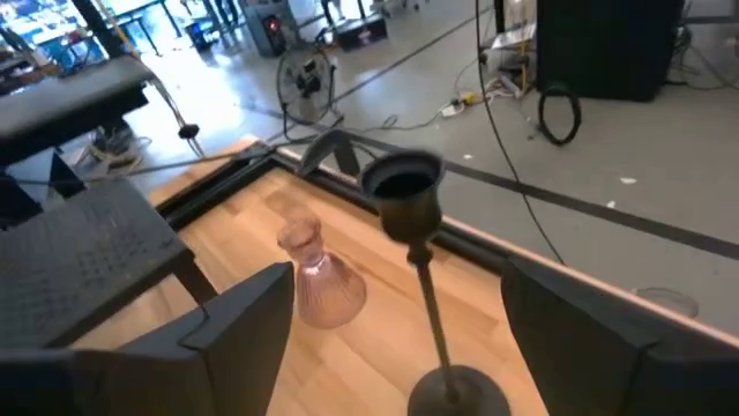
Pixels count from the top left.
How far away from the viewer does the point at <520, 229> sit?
1.49m
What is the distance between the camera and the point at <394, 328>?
0.32m
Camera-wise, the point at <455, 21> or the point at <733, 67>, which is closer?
the point at <733, 67>
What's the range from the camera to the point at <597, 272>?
1.25m
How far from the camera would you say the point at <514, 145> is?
1.94m
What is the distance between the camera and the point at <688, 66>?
2.03m
